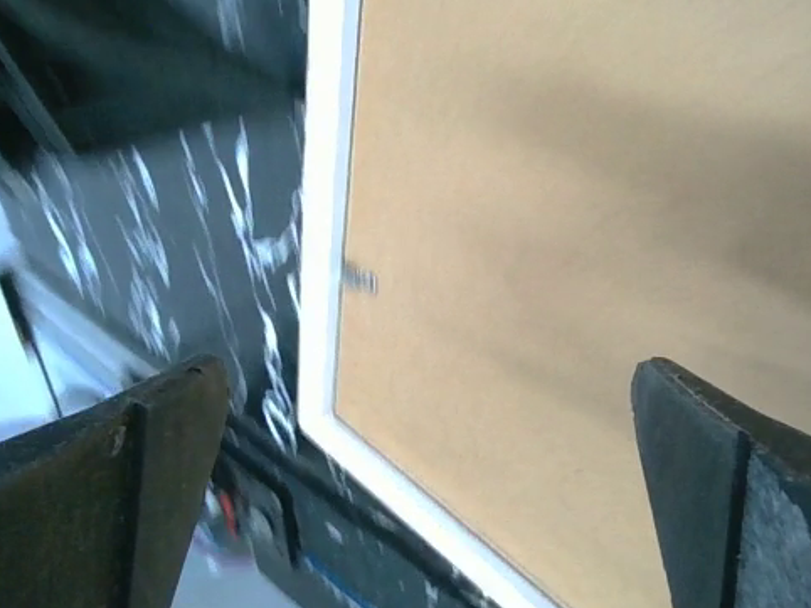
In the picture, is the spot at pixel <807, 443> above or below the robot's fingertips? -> below
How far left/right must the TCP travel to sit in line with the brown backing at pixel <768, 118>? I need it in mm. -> 78mm right
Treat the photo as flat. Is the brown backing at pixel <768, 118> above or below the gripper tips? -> above
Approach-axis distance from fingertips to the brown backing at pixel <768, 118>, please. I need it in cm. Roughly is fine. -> 5cm
